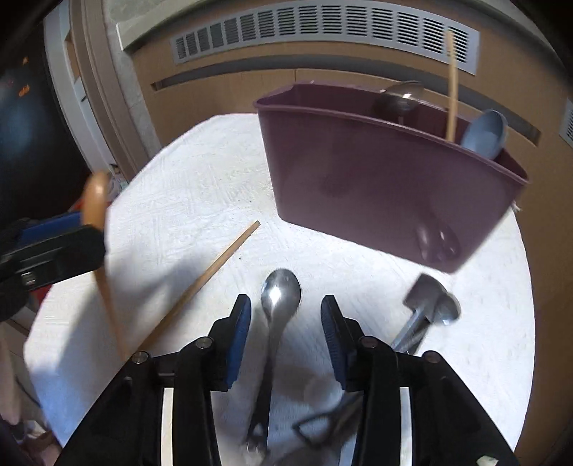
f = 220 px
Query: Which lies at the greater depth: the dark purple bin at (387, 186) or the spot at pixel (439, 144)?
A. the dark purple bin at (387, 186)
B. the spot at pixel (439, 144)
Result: A.
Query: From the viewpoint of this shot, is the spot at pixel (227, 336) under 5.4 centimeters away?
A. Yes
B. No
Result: B.
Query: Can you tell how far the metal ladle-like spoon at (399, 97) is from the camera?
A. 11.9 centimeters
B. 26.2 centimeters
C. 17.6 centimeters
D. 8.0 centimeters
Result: A.
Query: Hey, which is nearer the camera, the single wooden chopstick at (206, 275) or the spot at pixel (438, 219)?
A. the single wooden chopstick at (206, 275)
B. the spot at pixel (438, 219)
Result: B.
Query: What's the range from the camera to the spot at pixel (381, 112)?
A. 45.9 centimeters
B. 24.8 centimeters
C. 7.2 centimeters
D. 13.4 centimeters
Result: D.
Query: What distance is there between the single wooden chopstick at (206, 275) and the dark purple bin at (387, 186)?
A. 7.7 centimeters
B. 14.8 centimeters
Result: B.
